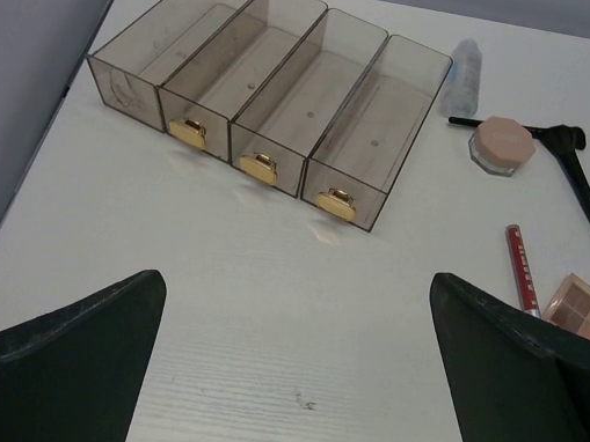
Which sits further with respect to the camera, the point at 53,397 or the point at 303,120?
the point at 303,120

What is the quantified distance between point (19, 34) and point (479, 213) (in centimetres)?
49.7

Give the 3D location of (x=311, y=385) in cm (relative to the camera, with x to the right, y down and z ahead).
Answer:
(1.3, 13.3, 36.2)

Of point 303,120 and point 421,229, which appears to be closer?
point 421,229

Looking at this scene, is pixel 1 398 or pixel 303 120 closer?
pixel 1 398

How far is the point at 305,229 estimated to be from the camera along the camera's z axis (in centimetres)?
43.7

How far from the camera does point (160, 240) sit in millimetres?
418

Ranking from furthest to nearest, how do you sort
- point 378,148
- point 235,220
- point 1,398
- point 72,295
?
1. point 378,148
2. point 235,220
3. point 72,295
4. point 1,398

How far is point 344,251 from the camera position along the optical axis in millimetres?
429

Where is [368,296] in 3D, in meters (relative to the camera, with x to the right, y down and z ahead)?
(0.066, 0.069, 0.407)

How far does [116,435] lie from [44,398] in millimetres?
37

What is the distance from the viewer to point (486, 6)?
0.68 metres

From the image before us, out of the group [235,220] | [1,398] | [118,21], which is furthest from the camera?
[118,21]

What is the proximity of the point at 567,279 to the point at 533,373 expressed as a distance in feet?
1.36

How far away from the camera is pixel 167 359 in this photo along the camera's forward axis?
363mm

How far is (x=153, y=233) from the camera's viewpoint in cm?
42.1

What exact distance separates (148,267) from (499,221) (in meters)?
0.35

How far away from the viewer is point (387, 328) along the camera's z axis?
0.39 meters

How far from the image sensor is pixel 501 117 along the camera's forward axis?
547mm

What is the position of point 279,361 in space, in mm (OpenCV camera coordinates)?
(-12, 115, 370)

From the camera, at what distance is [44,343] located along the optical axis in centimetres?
8.7

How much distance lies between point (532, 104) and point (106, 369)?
601 millimetres

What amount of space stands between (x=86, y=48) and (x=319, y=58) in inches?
11.14
